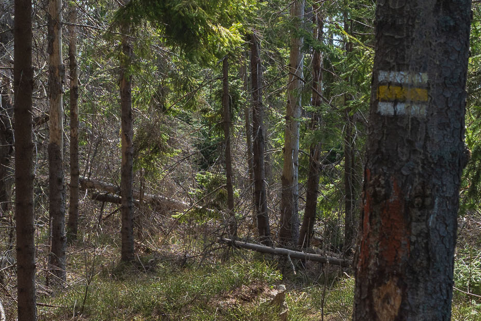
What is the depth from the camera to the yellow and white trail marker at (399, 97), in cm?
269.7
